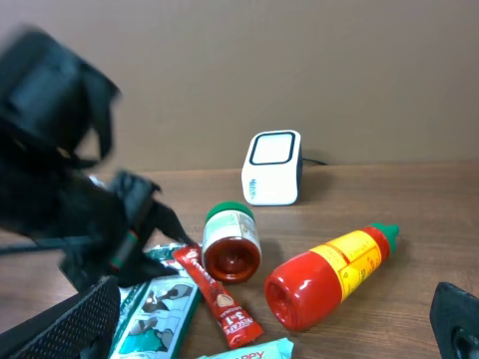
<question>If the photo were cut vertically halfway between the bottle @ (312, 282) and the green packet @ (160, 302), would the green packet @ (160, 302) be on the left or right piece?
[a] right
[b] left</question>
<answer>[b] left</answer>
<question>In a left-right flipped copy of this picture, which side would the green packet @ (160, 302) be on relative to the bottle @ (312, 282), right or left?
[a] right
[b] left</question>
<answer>[a] right</answer>
